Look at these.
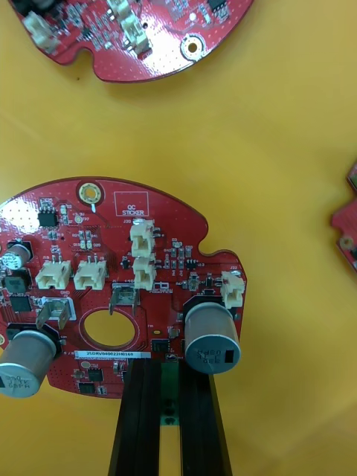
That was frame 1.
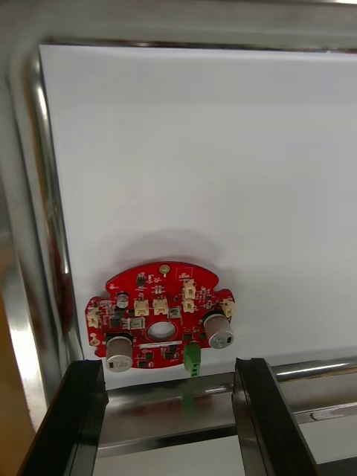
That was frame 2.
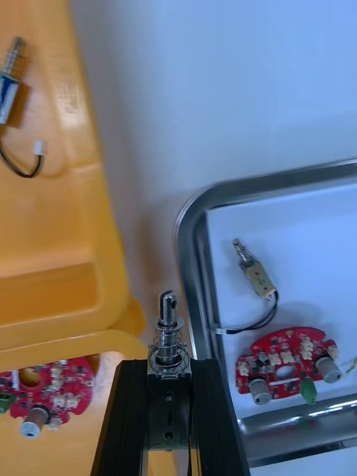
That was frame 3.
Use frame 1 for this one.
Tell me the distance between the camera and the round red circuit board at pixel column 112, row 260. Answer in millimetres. 96mm from the camera.
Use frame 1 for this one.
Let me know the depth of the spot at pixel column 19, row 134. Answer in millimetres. Somewhere near 121mm.
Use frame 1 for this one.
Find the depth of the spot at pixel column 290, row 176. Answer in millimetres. 128mm, roughly.
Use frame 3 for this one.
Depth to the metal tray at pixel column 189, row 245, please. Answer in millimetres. 202mm.
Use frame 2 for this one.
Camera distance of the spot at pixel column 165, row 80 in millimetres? Roughly 147mm from the viewpoint.
